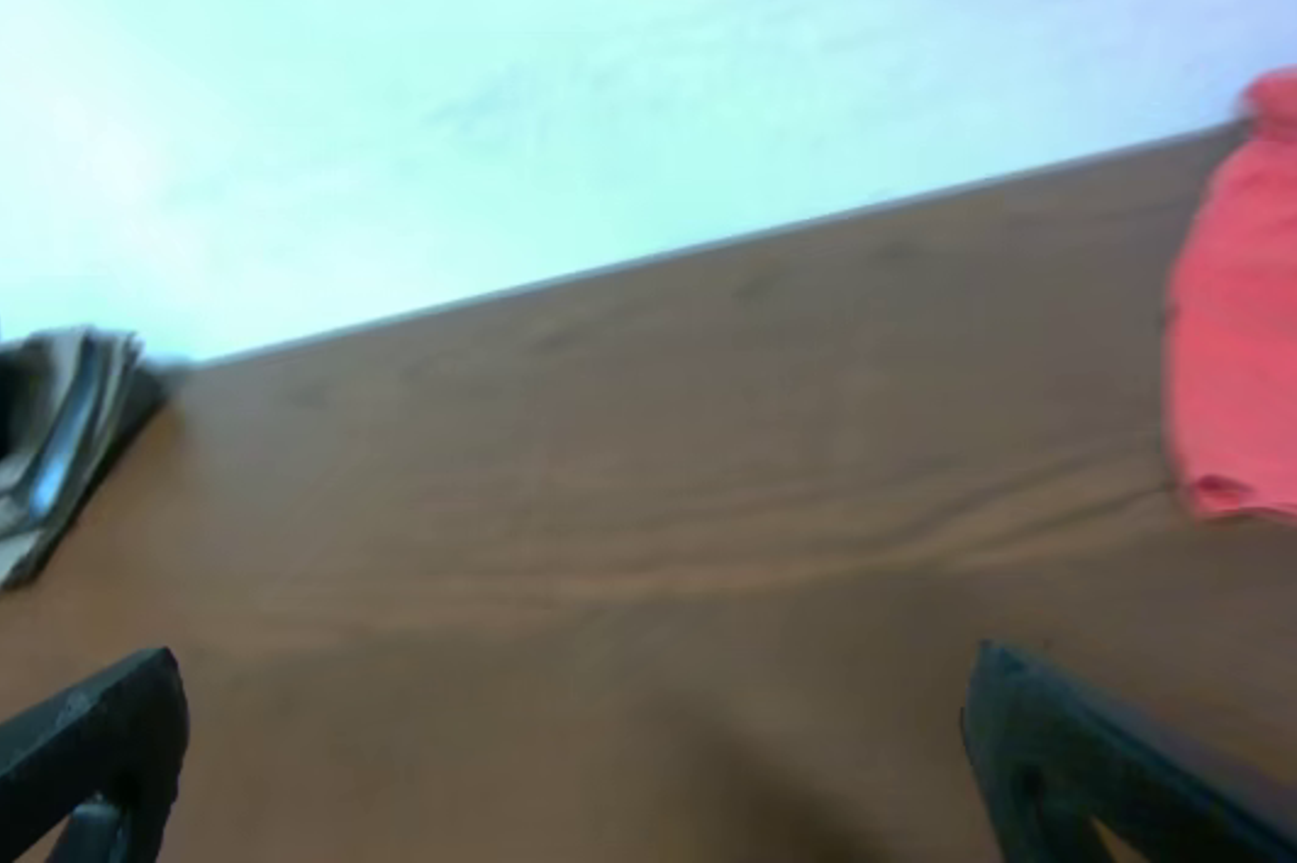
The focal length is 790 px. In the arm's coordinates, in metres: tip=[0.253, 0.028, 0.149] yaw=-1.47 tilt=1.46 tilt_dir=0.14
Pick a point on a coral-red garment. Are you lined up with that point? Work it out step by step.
Coral-red garment: at (1266, 269)
Where the gripper would land if lowered vertically: below the image
Offset right in the image: about 0.279 m
Offset up in the image: about 0.273 m
Image right, in the arm's axes = (cos(yaw), sin(yaw)) = (cos(-1.47), sin(-1.47)) = (0.101, -0.995)
Image up, in the arm's axes = (-sin(yaw), cos(yaw)) = (0.995, 0.101)
Move = offset right * image right + offset up * image up = 0.279 * (0.101, -0.995) + 0.273 * (0.995, 0.101) = (0.300, -0.250) m
Target = tip + move = (0.253, 0.028) + (0.300, -0.250) = (0.553, -0.222) m
Distance to move = sqrt(0.300^2 + (-0.250)^2) = 0.391 m
Lined up (within 0.02 m)? 0.391 >= 0.02, so no
